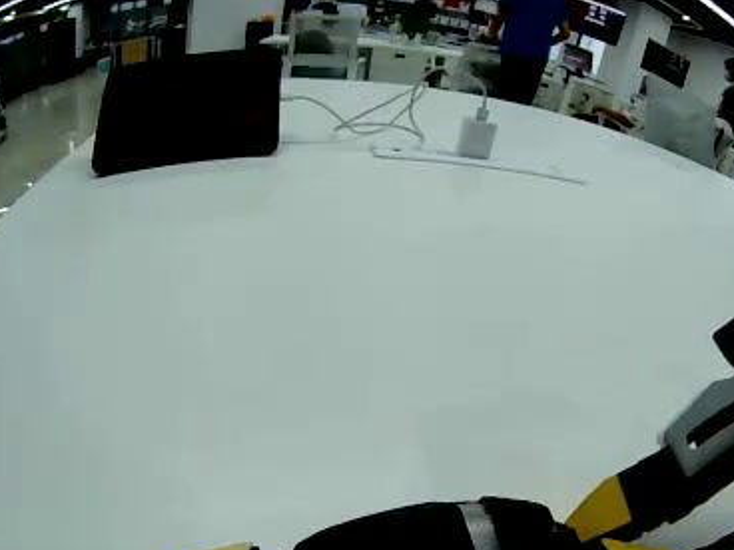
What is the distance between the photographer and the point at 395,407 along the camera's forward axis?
19.4 cm

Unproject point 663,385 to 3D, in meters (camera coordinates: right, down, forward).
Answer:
(0.187, 0.066, 0.216)

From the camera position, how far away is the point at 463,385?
209 mm

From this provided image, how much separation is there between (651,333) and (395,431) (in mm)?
212

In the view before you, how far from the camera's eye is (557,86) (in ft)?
9.692

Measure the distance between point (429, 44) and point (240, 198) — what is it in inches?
126.24

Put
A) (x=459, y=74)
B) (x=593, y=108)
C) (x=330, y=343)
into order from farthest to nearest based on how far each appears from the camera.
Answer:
(x=593, y=108)
(x=459, y=74)
(x=330, y=343)

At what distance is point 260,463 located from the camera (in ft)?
0.540

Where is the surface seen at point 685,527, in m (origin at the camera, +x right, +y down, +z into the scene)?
(0.151, 0.119, 0.135)

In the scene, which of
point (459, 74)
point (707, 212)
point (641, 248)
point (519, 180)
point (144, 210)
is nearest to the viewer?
point (144, 210)

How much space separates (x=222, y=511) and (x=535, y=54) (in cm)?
280.0

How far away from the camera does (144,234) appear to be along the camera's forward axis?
0.307 m

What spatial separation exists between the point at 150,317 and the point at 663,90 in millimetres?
1824

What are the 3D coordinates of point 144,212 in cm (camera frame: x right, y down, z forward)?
(-19.7, -6.1, 33.7)

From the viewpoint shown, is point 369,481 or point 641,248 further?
point 641,248

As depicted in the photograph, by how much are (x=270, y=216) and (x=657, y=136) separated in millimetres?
1660

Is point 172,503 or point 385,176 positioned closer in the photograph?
point 172,503

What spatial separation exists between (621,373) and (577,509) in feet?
0.414

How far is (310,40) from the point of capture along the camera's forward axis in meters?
2.480

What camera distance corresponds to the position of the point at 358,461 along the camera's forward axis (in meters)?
0.169

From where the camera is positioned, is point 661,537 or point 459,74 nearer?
point 661,537

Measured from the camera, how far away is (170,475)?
154 mm

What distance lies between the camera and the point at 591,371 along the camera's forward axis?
223mm
